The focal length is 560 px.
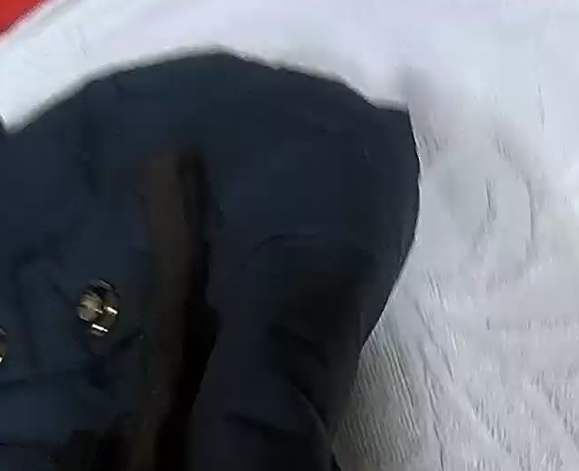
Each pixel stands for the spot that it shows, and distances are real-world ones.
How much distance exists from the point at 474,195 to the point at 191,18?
8.90 inches

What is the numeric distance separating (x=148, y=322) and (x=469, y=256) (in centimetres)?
9.8

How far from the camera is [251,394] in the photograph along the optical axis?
99 mm

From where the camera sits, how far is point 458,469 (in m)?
0.127

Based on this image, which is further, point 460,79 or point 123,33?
point 123,33

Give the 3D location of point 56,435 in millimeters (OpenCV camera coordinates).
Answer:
(-57, 49, 122)

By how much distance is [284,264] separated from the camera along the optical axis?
0.403 ft

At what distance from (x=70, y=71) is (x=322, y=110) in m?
0.264

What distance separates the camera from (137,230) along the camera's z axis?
5.71 inches

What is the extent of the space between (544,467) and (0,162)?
0.234m

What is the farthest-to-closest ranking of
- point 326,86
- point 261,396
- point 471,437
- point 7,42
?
point 7,42 > point 326,86 > point 471,437 > point 261,396

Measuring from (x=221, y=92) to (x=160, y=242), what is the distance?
69 mm

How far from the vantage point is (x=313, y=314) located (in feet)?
0.377

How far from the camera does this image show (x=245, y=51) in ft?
0.911

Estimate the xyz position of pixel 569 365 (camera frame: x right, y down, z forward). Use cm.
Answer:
(7.6, 3.1, 13.1)

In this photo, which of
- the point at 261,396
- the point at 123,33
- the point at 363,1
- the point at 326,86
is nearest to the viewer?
the point at 261,396

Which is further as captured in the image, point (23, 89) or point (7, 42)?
point (7, 42)

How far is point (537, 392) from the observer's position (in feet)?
0.430

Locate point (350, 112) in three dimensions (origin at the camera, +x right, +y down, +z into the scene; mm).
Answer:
(18, -35, 157)

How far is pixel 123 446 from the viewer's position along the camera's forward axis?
0.329 ft

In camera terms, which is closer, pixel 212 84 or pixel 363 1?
pixel 212 84

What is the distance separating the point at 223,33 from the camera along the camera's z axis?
0.974ft

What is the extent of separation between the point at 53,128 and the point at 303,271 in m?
0.145
